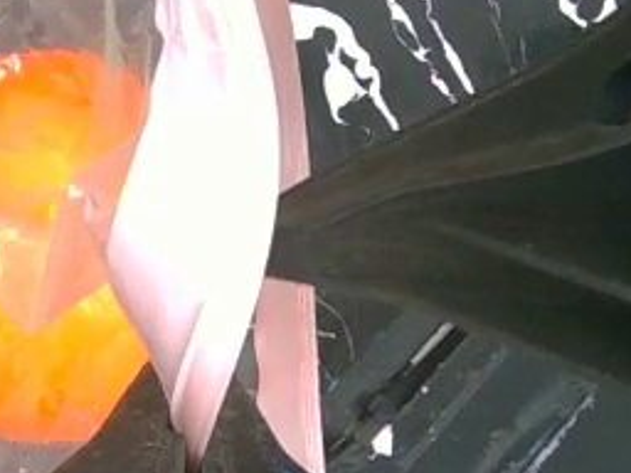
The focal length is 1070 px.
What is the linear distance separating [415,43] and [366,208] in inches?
8.67

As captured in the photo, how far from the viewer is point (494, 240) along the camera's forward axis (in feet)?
0.528

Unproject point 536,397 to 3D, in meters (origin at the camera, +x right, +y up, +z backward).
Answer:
(0.085, -0.063, -0.426)

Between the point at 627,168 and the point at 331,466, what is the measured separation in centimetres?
25.2

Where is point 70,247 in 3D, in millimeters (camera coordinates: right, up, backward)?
(-47, -2, -200)

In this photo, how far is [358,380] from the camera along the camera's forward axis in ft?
1.242

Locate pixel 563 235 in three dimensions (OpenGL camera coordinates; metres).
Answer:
(0.035, 0.000, -0.158)

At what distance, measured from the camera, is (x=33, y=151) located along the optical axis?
205mm

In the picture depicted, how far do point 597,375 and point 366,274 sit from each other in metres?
0.039

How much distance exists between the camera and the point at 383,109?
1.206 ft

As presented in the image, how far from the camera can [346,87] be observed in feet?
1.177

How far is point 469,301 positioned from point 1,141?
0.315ft

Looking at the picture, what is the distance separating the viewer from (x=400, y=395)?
39.0 centimetres

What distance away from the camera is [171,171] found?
0.120m

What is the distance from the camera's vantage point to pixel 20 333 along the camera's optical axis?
201mm

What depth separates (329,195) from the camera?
6.58 inches
